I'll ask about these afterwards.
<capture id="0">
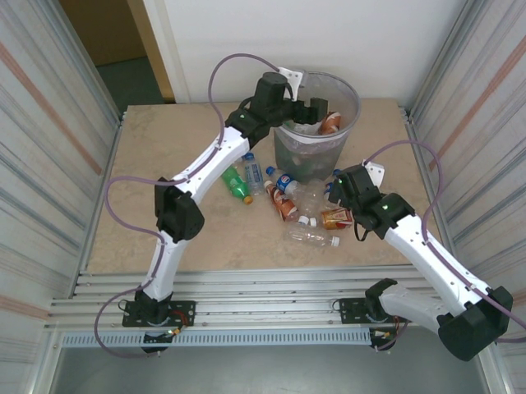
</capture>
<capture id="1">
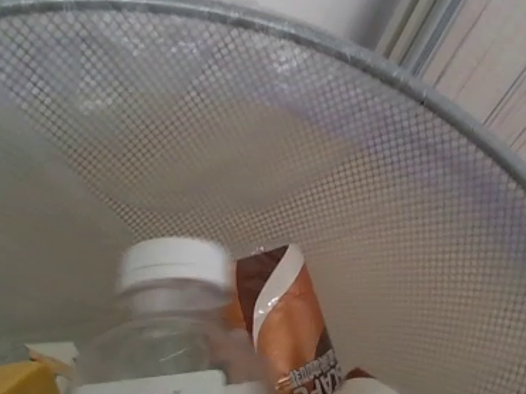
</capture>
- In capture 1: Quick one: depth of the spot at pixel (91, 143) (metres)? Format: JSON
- {"answer_m": 0.227}
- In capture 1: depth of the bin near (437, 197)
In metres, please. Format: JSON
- {"answer_m": 0.229}
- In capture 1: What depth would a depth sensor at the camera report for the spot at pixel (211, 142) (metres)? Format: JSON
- {"answer_m": 0.244}
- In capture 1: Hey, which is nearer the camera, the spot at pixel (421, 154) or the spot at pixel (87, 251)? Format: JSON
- {"answer": "spot at pixel (421, 154)"}
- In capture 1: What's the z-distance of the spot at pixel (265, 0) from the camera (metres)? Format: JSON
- {"answer_m": 0.552}
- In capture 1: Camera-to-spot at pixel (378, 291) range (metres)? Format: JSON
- {"answer_m": 0.263}
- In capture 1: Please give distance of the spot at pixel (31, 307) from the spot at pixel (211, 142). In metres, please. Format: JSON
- {"answer_m": 0.118}
